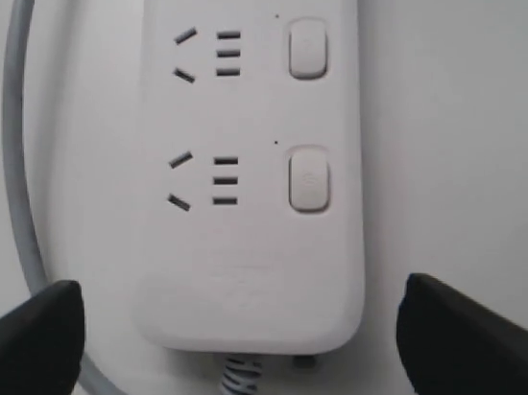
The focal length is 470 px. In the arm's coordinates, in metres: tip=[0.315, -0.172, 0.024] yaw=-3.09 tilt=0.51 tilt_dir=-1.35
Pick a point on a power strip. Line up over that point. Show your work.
Power strip: at (252, 284)
Going straight down, the gripper lands at: (246, 324)
Offset right in the picture ≈ 0.003 m
Offset up in the picture ≈ 0.011 m
Picture right, in the arm's axes = (cos(yaw), sin(yaw)) = (cos(-3.09), sin(-3.09)) = (-0.999, -0.052)
Picture up, in the arm's axes = (-sin(yaw), cos(yaw)) = (0.052, -0.999)
Move = offset right * picture right + offset up * picture up = 0.003 * (-0.999, -0.052) + 0.011 * (0.052, -0.999) = (-0.002, -0.011) m
Goal = tip + move = (0.315, -0.172) + (-0.002, -0.011) = (0.313, -0.183) m
Length of the move = sqrt((-0.002)^2 + (-0.011)^2) = 0.011 m
Lined up before the move (within 0.02 m)? 0.011 < 0.02, so yes
